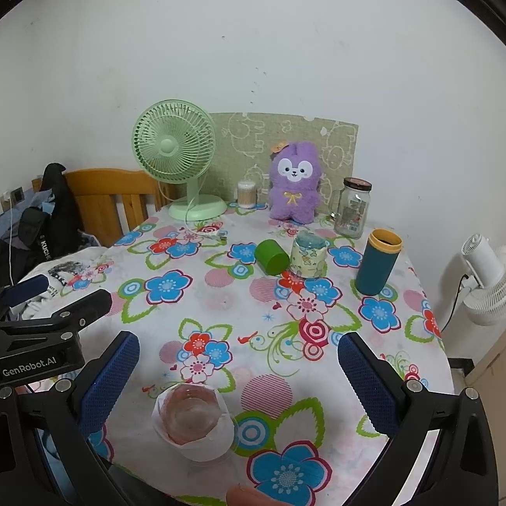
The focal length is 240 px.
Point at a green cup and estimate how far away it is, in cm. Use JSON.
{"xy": [272, 257], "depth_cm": 40.5}
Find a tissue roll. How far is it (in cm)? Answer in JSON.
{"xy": [308, 255], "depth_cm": 39.0}
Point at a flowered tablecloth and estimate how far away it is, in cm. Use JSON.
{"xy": [232, 311], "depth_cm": 35.9}
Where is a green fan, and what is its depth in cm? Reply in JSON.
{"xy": [178, 156], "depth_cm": 49.9}
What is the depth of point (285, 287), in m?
0.402
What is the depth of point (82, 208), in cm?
91.3
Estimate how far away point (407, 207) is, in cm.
58.2
